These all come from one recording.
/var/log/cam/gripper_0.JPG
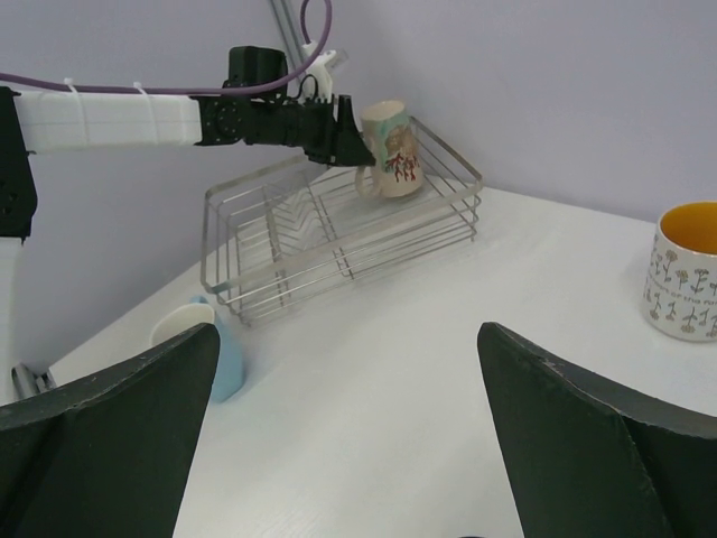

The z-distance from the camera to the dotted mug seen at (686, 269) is 39.8 cm.
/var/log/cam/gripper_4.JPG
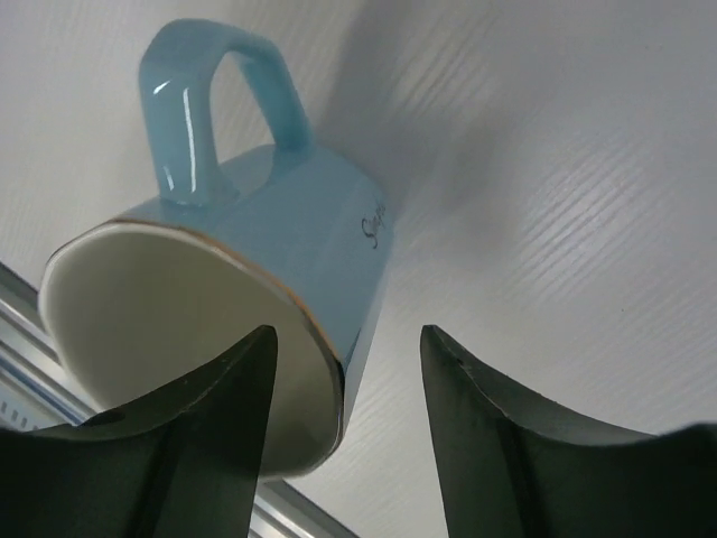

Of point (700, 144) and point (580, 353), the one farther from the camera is point (580, 353).
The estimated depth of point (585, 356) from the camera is 20.1 cm.
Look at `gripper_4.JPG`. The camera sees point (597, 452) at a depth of 4.3 cm.
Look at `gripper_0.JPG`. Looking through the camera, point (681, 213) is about 43.5 cm away.
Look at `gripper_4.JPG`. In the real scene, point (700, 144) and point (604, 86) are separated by 4.0 cm, point to point.
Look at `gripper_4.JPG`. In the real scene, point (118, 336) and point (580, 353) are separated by 18.8 cm, point to point.
